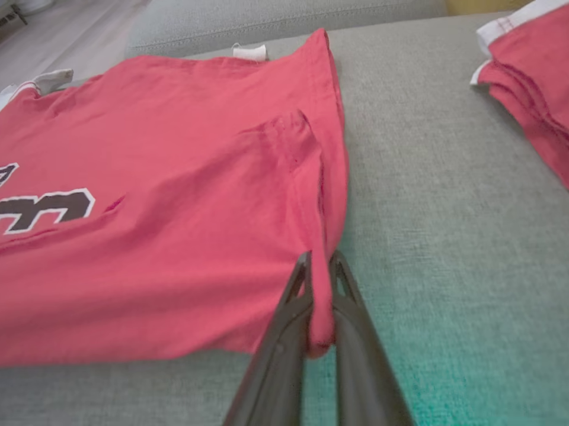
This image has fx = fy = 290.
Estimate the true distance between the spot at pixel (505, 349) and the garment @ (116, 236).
The distance of the spot at pixel (505, 349) from the garment @ (116, 236) is about 167 millimetres.
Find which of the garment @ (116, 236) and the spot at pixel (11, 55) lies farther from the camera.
Between the spot at pixel (11, 55) and the garment @ (116, 236), the one that lies farther from the camera is the spot at pixel (11, 55).
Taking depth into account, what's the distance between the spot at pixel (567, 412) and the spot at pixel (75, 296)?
Measured in 3D, the distance from the spot at pixel (567, 412) to the spot at pixel (75, 296) is 184 millimetres.
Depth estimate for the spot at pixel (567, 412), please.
Looking through the camera, the spot at pixel (567, 412) is about 76 millimetres away.
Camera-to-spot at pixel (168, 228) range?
From the look of it, the spot at pixel (168, 228) is 141 millimetres from the camera.
